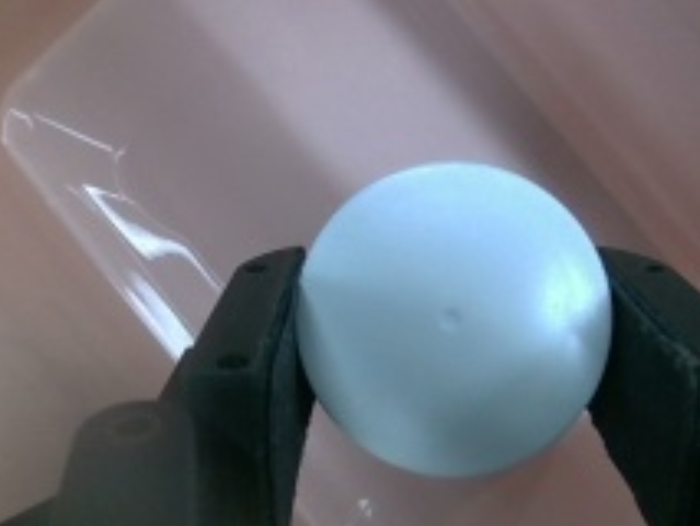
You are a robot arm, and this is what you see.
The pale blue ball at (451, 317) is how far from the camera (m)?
0.09 m

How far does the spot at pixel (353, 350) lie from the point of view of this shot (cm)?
9 cm

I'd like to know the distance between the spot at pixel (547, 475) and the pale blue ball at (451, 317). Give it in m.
0.16 m

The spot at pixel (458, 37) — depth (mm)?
222 mm

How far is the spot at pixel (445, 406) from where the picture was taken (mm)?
88 mm

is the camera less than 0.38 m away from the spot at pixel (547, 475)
yes

